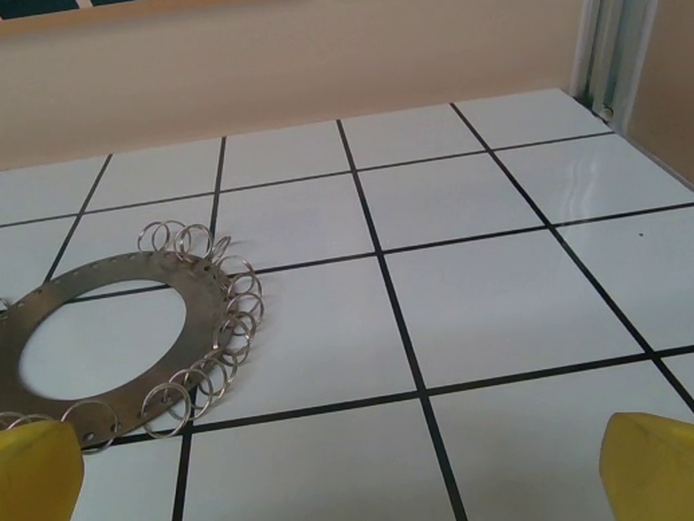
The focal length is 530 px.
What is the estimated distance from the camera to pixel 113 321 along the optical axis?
0.910 feet

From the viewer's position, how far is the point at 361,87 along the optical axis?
0.470m

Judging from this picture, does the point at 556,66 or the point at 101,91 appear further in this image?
the point at 556,66

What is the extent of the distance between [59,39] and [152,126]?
0.323 ft

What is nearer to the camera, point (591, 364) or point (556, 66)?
point (591, 364)

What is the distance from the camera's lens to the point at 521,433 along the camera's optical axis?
8.13 inches

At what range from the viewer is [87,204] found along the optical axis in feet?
1.257

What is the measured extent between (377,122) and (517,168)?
0.132m

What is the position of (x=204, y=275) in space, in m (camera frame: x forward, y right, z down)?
(0.299, -0.081, 0.009)

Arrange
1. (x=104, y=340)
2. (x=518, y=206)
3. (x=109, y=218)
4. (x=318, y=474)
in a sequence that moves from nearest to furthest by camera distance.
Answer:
(x=318, y=474) → (x=104, y=340) → (x=518, y=206) → (x=109, y=218)

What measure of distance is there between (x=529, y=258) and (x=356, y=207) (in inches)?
4.45

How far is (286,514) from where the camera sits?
0.188 m

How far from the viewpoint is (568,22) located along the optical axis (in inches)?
18.35

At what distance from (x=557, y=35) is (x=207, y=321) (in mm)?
401

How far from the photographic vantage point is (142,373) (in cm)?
24.5

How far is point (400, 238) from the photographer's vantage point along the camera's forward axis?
314 millimetres

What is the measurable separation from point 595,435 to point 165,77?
41.5 centimetres

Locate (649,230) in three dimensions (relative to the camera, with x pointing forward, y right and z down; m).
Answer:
(0.298, 0.167, -0.017)

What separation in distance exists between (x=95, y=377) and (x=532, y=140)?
0.329 m

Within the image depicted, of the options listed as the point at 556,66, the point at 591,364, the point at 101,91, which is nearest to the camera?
the point at 591,364

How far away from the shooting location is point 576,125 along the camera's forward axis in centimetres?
40.8

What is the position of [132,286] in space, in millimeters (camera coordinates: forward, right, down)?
(300, -124, 15)
